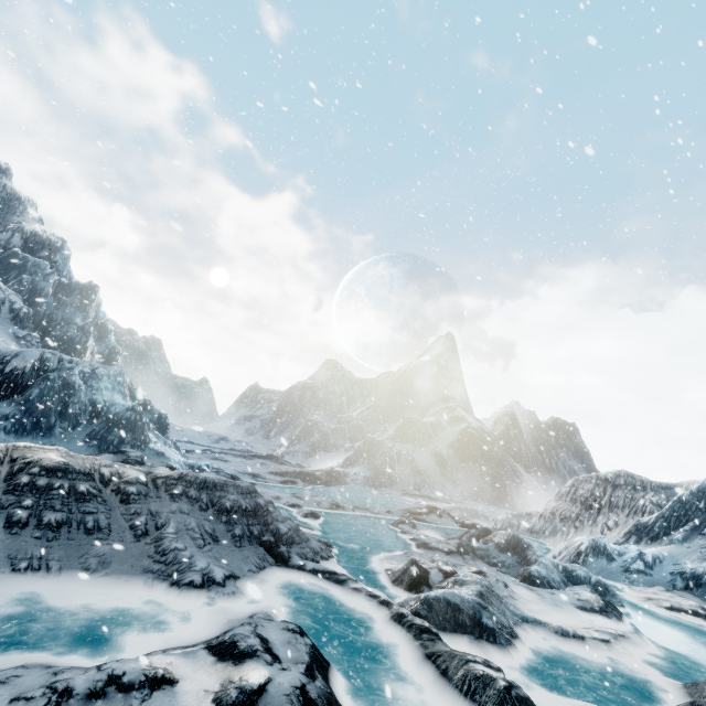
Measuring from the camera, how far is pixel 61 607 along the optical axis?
509 cm

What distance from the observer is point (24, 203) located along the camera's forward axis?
36.3 meters

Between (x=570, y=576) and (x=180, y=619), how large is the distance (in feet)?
37.2

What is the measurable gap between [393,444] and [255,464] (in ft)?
66.1

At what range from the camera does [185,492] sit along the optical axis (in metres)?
8.86

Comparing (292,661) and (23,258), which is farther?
(23,258)

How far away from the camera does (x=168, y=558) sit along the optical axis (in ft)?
21.4

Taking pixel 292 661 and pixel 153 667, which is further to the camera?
pixel 292 661

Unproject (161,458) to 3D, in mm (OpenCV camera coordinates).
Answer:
(-10158, 5591, 18734)

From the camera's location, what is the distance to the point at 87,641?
463 cm

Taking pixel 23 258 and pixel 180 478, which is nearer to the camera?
pixel 180 478

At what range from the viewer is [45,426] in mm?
16703

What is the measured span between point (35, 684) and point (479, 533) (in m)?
13.8

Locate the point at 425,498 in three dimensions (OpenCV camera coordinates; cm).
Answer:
(709, 1423, 3462)

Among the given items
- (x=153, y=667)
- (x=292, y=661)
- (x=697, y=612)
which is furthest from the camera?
(x=697, y=612)

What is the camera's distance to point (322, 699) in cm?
362

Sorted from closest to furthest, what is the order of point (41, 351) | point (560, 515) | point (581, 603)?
point (581, 603) → point (41, 351) → point (560, 515)

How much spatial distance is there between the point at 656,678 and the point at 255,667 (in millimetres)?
7295

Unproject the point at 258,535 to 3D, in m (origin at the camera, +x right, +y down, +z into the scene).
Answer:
(-2.25, 4.36, 8.42)

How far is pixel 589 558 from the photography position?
14.6 meters

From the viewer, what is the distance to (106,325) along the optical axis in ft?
123

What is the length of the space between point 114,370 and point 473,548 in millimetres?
21799

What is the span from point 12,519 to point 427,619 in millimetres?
7590
